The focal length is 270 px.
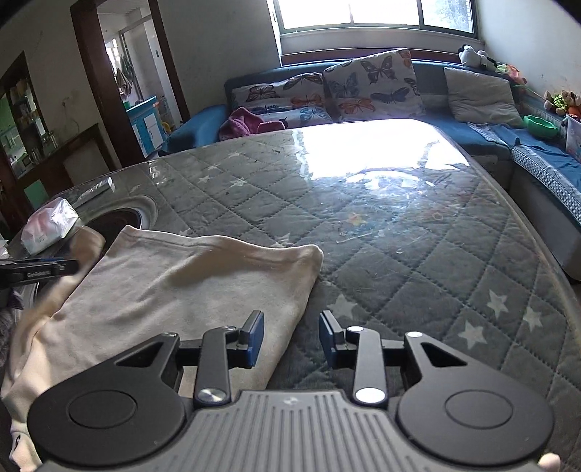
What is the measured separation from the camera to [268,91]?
151.1 cm

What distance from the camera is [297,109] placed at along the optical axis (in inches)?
58.80

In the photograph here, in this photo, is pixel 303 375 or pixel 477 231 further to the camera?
pixel 477 231

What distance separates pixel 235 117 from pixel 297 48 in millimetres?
1234

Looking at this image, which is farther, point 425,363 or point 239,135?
point 239,135

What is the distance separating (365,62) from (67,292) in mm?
1844

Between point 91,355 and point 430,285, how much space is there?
0.996ft

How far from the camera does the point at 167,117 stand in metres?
3.503

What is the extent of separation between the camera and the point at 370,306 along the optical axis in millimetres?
190

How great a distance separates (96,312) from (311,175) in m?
0.313

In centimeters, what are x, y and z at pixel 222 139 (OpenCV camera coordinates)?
(-38.6, -64.3, 138.2)

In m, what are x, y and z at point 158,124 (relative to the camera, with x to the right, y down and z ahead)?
(-1.814, -1.770, 3.037)

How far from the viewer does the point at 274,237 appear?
26.8 centimetres

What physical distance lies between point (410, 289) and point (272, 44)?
2008 millimetres

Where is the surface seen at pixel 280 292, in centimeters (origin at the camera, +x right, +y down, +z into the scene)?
(-0.8, 2.9, 20.8)

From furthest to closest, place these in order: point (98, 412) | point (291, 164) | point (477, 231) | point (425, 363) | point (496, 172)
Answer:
point (496, 172) → point (291, 164) → point (477, 231) → point (425, 363) → point (98, 412)

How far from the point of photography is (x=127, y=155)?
7.024ft

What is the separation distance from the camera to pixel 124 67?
2.570 metres

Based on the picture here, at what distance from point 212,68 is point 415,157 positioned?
6.275ft

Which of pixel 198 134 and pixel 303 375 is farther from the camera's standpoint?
pixel 198 134

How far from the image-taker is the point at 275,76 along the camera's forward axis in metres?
1.547

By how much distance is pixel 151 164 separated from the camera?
0.552 meters

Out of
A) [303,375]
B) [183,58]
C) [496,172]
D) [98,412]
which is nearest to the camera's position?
[98,412]
